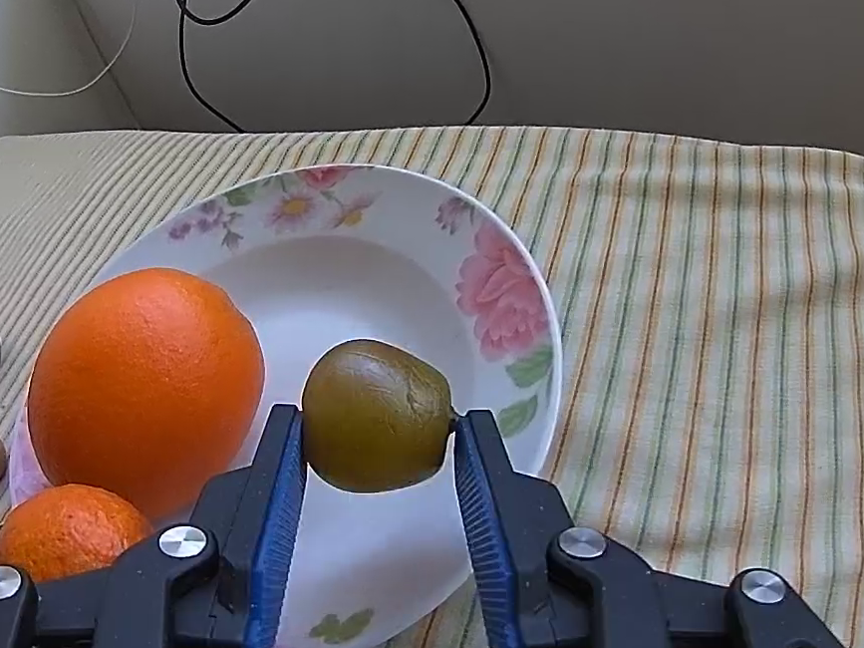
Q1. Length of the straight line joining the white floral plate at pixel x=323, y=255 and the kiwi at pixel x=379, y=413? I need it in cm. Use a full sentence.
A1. The segment joining the white floral plate at pixel x=323, y=255 and the kiwi at pixel x=379, y=413 has a length of 11.6 cm.

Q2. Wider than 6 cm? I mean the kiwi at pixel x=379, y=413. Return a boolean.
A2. false

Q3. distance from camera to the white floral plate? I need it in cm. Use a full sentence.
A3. The scene depth at the white floral plate is 22.1 cm.

